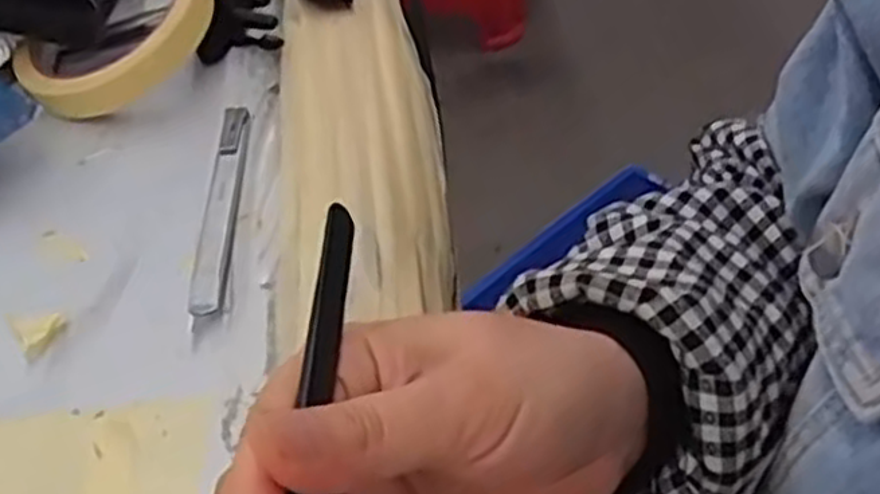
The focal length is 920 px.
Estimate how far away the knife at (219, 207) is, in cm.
37.8
